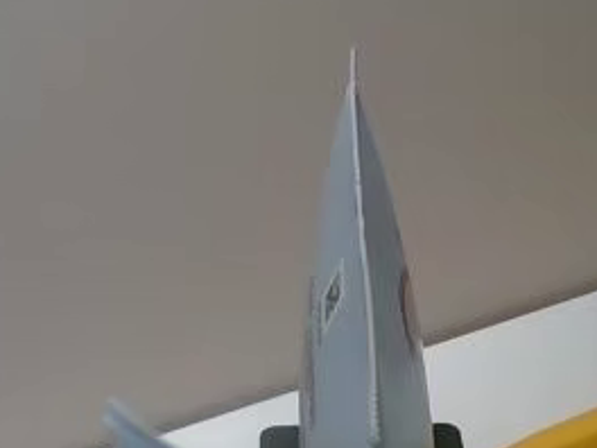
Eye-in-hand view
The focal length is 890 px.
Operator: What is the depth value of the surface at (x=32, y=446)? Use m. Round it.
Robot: 0.51 metres
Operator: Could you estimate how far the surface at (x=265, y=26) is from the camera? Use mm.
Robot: 473 millimetres
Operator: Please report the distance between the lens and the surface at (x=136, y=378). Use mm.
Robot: 516 millimetres
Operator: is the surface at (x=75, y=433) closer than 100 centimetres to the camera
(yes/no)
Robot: yes
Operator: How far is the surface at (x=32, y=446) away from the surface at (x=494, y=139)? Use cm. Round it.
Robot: 33 centimetres
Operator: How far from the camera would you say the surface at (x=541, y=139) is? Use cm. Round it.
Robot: 56 centimetres
